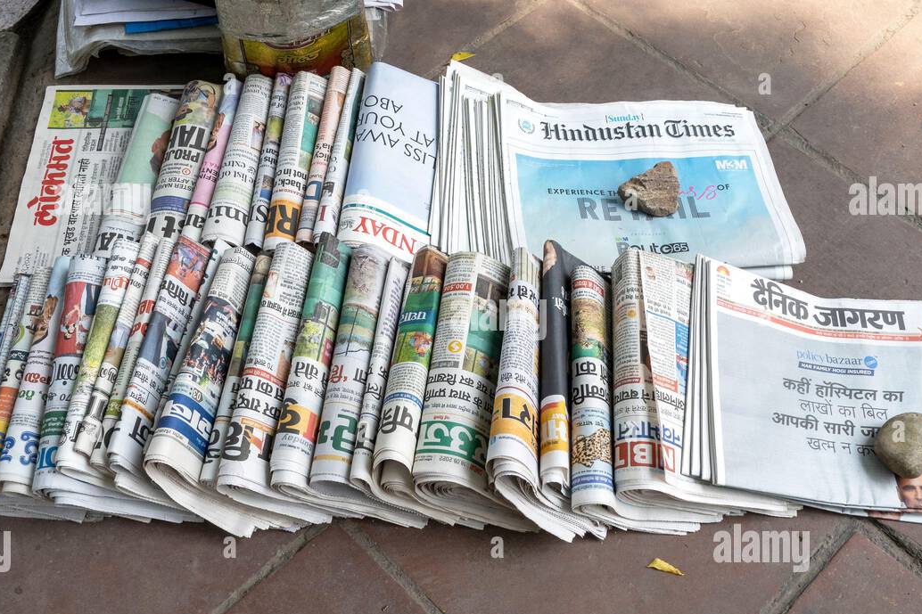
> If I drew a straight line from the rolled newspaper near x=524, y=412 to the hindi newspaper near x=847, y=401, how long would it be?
0.38 meters
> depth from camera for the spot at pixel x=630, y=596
1.31 meters
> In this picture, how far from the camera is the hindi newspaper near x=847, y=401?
1.39 meters
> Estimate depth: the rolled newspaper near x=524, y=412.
1.30 meters
